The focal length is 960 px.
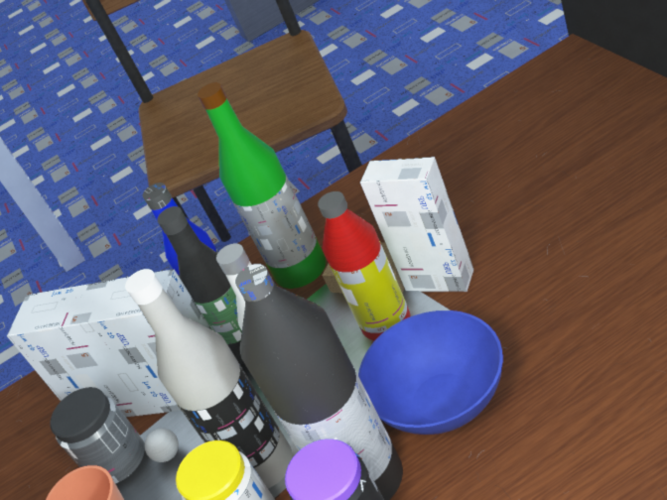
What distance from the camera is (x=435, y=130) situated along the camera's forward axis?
1.44 m

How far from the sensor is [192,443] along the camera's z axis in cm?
114.4

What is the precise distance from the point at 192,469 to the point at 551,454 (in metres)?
0.36

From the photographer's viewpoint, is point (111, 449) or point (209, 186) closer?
point (111, 449)

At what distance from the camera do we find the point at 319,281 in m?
1.28

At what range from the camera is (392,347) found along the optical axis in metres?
1.09

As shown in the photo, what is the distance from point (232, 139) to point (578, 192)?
0.44 meters

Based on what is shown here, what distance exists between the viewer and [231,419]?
983 millimetres

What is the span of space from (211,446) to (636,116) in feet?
2.43

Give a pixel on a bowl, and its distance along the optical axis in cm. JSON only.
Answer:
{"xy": [432, 371], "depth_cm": 109.3}

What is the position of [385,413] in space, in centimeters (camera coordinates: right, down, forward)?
(5.6, 17.6, 104.3)

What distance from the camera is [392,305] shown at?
1132 millimetres

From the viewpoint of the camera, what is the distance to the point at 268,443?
103.1 centimetres

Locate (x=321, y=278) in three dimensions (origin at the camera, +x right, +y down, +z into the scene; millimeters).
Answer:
(-17, 38, 1284)

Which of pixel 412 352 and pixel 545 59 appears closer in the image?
pixel 412 352

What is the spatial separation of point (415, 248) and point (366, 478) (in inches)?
13.51

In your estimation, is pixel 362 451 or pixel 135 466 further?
pixel 135 466

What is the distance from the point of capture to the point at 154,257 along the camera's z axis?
2594mm

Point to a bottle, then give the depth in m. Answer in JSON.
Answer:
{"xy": [209, 382], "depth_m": 0.946}
